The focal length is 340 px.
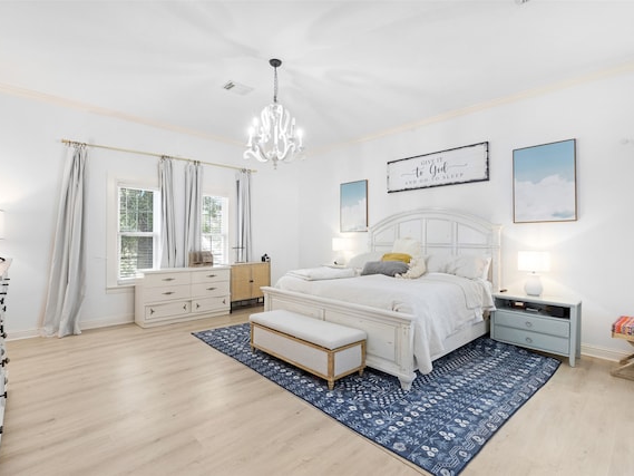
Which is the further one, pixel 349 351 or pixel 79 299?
pixel 79 299

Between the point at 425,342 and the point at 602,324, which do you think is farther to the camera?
the point at 602,324

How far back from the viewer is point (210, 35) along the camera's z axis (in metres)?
2.74

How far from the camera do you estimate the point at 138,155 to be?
4.75 metres

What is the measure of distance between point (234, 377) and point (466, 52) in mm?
3483

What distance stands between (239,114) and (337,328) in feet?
10.3

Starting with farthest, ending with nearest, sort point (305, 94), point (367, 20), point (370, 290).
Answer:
point (305, 94), point (370, 290), point (367, 20)

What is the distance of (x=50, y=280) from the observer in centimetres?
400

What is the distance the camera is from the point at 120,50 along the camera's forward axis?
117 inches

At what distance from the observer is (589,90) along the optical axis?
346cm

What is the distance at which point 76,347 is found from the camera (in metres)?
3.62

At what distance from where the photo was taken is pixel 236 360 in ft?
10.7

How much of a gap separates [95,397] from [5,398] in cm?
54

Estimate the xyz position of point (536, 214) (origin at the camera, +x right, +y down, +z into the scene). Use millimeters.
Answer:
(2424, -258, 3772)

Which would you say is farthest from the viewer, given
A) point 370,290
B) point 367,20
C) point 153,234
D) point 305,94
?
point 153,234

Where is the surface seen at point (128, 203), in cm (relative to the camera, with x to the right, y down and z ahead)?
(-266, -49, 474)

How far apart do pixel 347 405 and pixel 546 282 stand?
2.72m

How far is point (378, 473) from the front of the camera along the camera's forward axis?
5.74ft

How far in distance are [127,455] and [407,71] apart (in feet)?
12.3

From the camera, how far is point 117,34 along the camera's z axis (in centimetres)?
272

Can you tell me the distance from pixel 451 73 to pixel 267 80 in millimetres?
1861

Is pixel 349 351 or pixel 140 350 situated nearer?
pixel 349 351

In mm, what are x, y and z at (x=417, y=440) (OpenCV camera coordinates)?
(593, 1202, 2013)
